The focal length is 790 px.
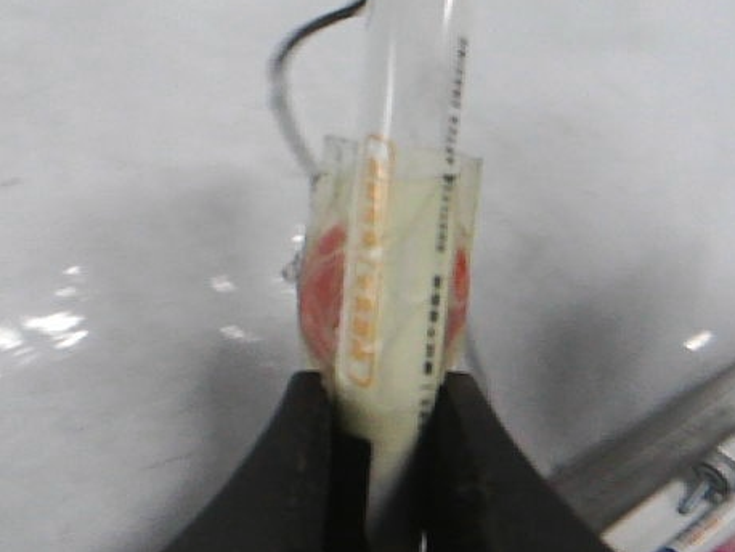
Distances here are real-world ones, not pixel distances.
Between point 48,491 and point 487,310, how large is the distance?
4.41 inches

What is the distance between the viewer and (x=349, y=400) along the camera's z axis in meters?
0.109

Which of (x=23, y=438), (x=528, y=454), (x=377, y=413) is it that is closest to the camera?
(x=377, y=413)

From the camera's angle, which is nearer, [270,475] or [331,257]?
[270,475]

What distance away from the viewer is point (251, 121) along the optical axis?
0.169m

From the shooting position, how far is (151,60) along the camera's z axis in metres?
0.157

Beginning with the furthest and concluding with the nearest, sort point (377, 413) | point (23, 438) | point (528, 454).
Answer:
point (528, 454), point (23, 438), point (377, 413)

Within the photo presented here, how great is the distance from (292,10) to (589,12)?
4.36 inches

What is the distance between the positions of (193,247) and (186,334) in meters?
0.017

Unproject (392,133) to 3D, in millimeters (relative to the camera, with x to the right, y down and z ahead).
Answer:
(3, -19, 103)

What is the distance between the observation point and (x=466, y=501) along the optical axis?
83mm

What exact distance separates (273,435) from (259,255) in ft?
0.261

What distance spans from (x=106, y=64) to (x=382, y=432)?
0.092 metres

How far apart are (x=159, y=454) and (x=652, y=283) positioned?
166mm

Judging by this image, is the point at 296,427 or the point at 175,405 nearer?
the point at 296,427

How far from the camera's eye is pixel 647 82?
25.8 cm

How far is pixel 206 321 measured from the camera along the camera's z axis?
0.162 m

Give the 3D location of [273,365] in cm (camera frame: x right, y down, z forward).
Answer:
(-2.0, 1.9, 17.1)

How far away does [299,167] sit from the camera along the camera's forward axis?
17.6cm

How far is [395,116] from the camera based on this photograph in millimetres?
103

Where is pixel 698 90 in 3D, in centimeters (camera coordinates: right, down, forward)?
(11.8, -6.6, 27.7)

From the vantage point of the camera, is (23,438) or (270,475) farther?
(23,438)

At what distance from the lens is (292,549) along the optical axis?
7.3cm
